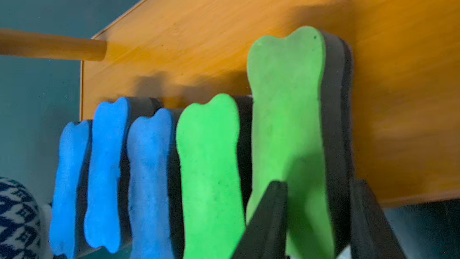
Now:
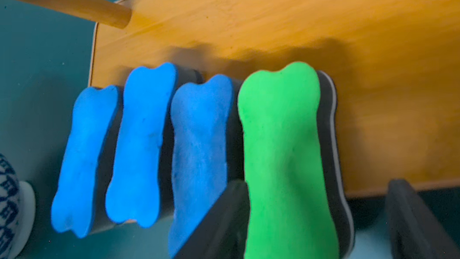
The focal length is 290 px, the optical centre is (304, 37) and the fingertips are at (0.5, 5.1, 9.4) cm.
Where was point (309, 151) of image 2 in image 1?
[231, 185]
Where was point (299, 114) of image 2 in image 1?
[223, 147]
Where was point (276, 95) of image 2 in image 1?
[205, 128]
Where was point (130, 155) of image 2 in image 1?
[98, 186]
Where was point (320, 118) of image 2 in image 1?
[240, 151]
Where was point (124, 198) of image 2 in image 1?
[96, 227]
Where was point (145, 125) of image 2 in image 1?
[107, 158]
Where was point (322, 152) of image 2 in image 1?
[242, 186]
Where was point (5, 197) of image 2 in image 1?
[23, 223]
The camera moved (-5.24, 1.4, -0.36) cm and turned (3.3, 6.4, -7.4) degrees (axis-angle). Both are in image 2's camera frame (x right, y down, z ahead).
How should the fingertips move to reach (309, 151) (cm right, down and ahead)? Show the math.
Same point in image 1: (231, 185)
Lens distortion: small
Corrected for the turn = (231, 185) rotated by (-3.3, -6.4, 7.4) degrees = (171, 199)
Parallax in x = 171 - 309 = -138 px
Pixels from centre = 171 - 304 = -133 px
Depth = (focal length * move right - pixels from centre * move ahead) / parallax = (290 * (-5.24) - (-133) * (-0.36)) / (-138) = (-1519.6 - 47.88) / (-138) = -1567.48 / (-138) = 11.4 cm
Right of the camera ≈ 0.2 cm
Down from the camera ≈ 4.2 cm
Offset = (right, down, depth) - fingertips = (0.2, 4.2, 11.4) - (0.5, 5.1, 9.4) = (-0.3, -0.9, 2.0) cm
Between the fingers? no
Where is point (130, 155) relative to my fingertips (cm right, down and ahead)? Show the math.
Same point in image 1: (98, 186)
Lens distortion: small
Corrected for the turn = (98, 186) rotated by (-3.3, -6.4, 7.4) degrees = (15, 190)
Parallax in x = 15 - 130 = -115 px
Pixels from centre = 15 - 304 = -289 px
Depth = (focal length * move right - pixels from centre * move ahead) / parallax = (290 * (-5.24) - (-289) * (-0.36)) / (-115) = (-1519.6 - 104.04) / (-115) = -1623.64 / (-115) = 14.1 cm
Right of the camera ≈ -8.5 cm
Down from the camera ≈ 5.3 cm
Offset = (right, down, depth) - fingertips = (-8.5, 5.3, 14.1) - (0.5, 5.1, 9.4) = (-9.0, 0.2, 4.7) cm
Between the fingers? no
